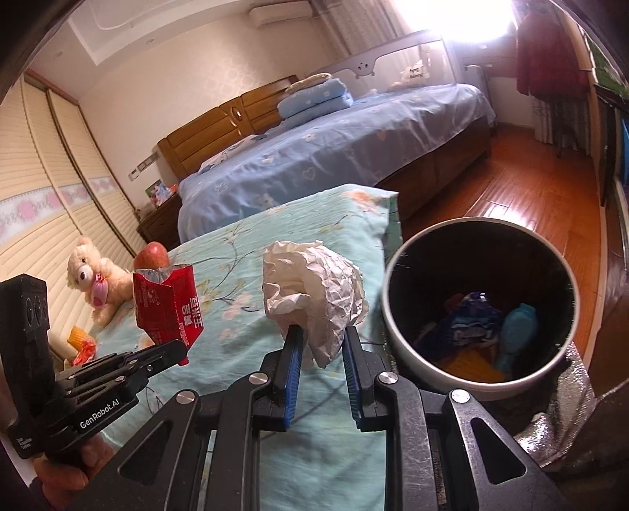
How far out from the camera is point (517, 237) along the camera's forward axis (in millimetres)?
207

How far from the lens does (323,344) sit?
10.5 centimetres

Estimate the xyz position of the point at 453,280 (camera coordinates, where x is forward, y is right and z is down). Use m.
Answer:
(0.272, 0.168, 0.013)

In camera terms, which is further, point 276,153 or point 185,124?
point 185,124

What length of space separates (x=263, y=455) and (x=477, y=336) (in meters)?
0.213

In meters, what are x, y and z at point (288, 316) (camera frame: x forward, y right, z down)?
(0.110, -0.014, 0.021)

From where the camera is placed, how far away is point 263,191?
1.963 feet

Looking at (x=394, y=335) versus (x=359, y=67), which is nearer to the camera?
(x=394, y=335)

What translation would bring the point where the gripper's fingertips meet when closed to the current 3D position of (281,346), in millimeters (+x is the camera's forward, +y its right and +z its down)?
(70, -33, 29)

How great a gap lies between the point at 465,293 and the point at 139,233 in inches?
97.33

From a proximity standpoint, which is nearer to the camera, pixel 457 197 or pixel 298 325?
pixel 298 325

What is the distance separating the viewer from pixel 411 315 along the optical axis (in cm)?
25.2

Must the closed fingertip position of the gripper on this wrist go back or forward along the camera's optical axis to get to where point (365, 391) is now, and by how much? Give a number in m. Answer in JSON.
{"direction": "back", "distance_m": 0.055}

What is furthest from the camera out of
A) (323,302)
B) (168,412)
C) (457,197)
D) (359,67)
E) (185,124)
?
(185,124)

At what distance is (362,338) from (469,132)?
1.389m

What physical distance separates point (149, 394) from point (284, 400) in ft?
0.843

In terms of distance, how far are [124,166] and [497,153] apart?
3.335 meters

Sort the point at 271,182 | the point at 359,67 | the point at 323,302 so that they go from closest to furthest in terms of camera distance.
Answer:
the point at 323,302
the point at 271,182
the point at 359,67

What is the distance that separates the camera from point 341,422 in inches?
5.20

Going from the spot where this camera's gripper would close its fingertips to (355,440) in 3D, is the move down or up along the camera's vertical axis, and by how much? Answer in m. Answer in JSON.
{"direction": "down", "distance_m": 0.070}

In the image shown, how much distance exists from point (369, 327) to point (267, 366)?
123mm

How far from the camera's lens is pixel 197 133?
197.7 cm

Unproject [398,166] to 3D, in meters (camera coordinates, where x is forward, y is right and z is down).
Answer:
(0.788, 0.288, -0.377)

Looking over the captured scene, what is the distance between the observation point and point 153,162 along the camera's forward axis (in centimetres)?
189.4

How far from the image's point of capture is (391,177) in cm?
80.2

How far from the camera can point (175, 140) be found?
6.182 feet

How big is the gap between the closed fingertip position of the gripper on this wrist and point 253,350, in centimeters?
10.4
